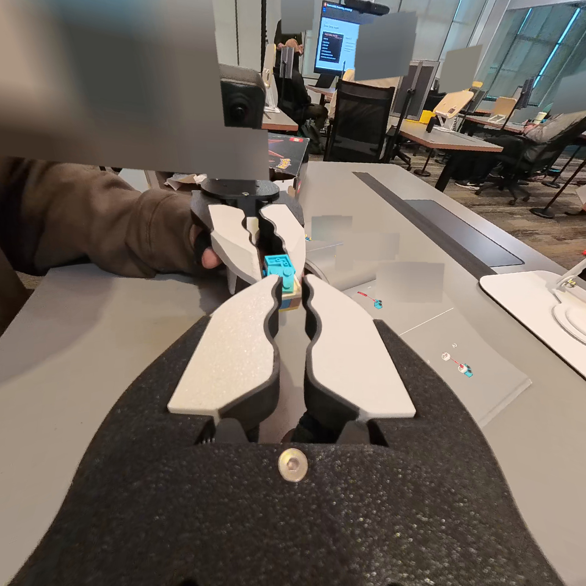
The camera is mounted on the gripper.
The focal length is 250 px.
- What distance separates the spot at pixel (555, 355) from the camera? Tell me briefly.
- 27.5 centimeters, roughly.
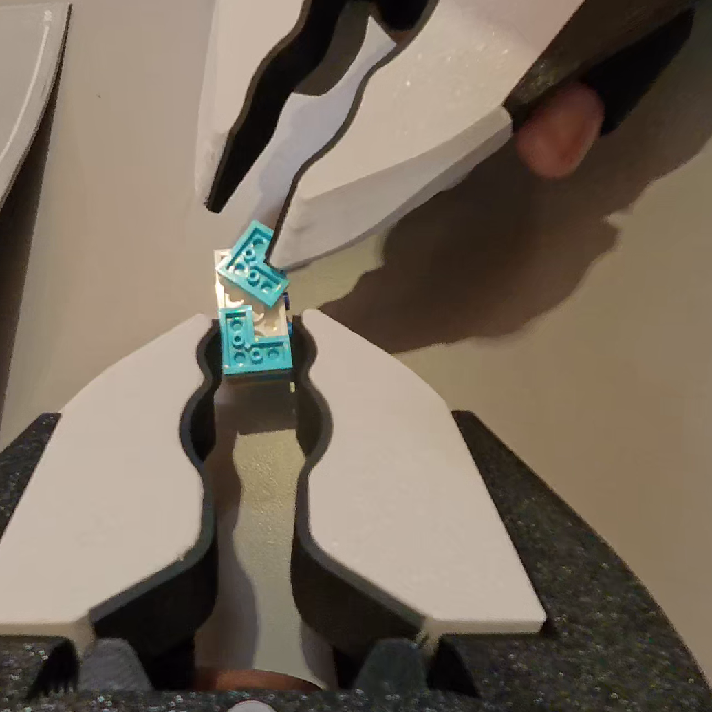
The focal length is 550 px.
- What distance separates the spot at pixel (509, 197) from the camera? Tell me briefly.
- 18.4 centimeters, roughly.
